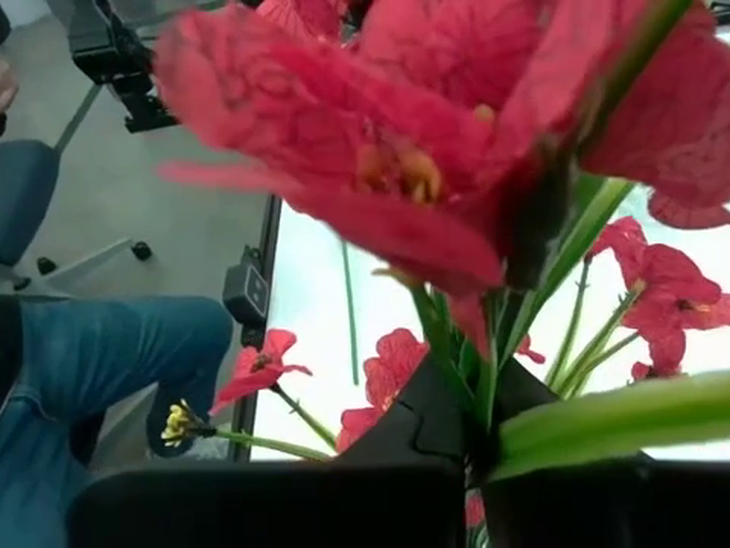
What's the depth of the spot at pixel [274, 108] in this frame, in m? ~0.072 m
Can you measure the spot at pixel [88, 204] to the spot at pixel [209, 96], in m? ~2.580 m
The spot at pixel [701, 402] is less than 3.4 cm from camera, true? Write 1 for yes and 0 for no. 0
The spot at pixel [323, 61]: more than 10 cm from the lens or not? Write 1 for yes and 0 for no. 0
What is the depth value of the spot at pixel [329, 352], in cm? ~48.9 cm
